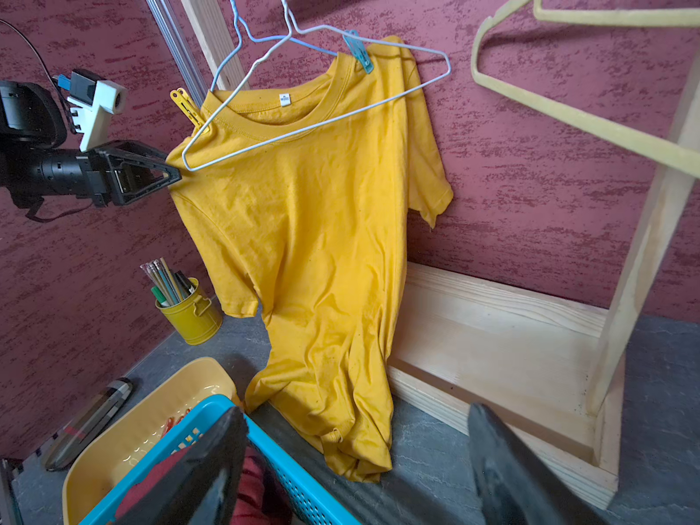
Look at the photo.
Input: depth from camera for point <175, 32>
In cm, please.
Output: 67.5 cm.
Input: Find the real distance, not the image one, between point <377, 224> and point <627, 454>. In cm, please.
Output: 41.9 cm.
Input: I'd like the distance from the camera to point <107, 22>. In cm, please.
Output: 60.1 cm.
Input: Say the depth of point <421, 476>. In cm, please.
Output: 39.1 cm.
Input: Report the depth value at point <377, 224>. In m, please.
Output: 0.496 m.
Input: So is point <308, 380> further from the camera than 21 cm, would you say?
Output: Yes.
